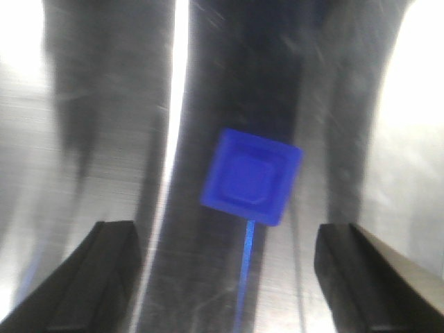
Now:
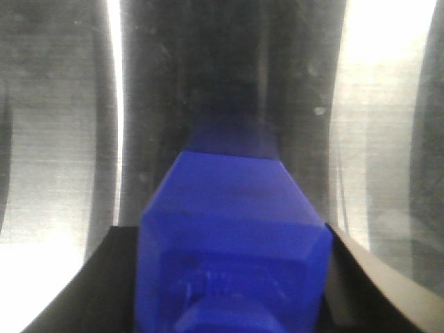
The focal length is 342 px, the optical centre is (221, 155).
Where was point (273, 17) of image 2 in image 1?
[291, 66]
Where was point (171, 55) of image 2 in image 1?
[234, 83]
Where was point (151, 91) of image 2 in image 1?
[221, 101]
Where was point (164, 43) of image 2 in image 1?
[232, 76]
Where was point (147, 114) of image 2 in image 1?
[218, 113]
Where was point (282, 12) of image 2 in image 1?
[296, 64]
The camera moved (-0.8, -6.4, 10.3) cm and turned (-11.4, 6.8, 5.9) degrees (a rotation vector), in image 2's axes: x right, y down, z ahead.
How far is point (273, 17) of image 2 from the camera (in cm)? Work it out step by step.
Match in image 1: (291, 66)
Lens distortion: small
Without the rotation = (291, 66) rotated by (11.4, -6.8, -5.9) degrees = (240, -15)
Shift in x = 240 − 273 = -33 px
Pixels from centre = 240 − 221 = 19 px
Depth = (focal length × move right − pixels from centre × move ahead) ÷ shift = (342 × (-0.8) − 19 × 10.3) ÷ (-33) = (-273.6 − 195.7) ÷ (-33) = -469.3 ÷ (-33) = 14.2 cm
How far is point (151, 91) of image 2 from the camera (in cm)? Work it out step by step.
Match in image 1: (221, 101)
Lens distortion: small
Without the rotation = (221, 101) rotated by (11.4, -6.8, -5.9) degrees = (169, 30)
Shift in y = 30 − 91 = -61 px
Pixels from centre = 30 − 155 = -125 px
Depth = (focal length × move down − pixels from centre × move ahead) ÷ shift = (342 × (-6.4) − (-125) × 10.3) ÷ (-61) = (-2188.8 − (-1287.5)) ÷ (-61) = -901.3 ÷ (-61) = 14.8 cm
